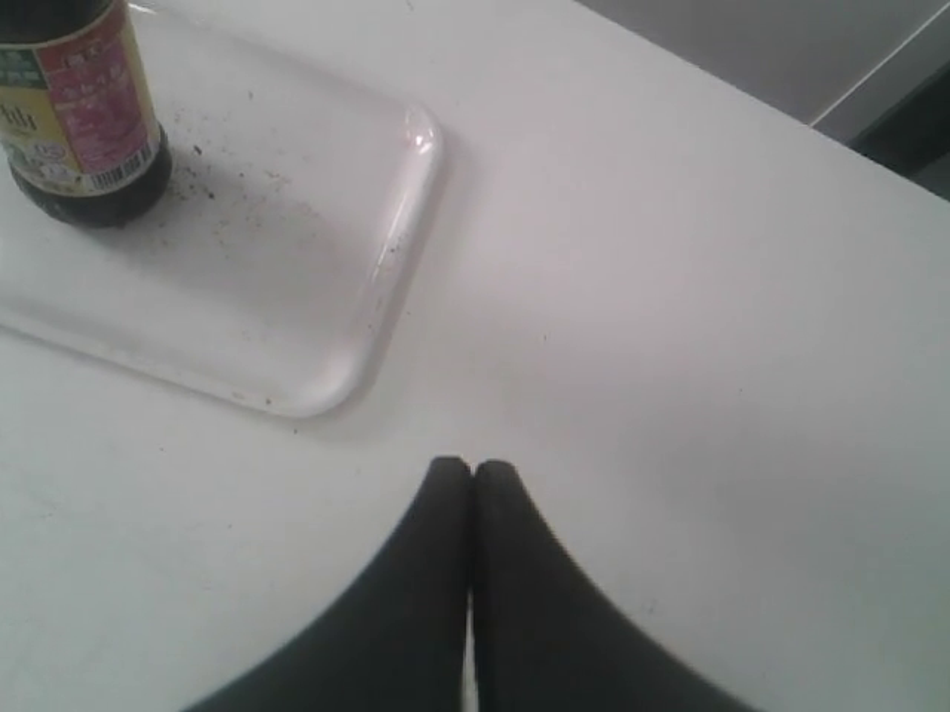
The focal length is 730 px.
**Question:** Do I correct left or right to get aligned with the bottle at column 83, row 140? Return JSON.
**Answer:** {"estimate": "left"}

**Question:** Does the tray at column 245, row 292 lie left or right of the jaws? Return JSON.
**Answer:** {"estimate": "left"}

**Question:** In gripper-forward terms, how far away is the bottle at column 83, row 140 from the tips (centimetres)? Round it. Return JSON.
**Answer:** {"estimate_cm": 19}

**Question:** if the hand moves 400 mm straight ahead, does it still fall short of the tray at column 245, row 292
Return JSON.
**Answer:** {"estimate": false}

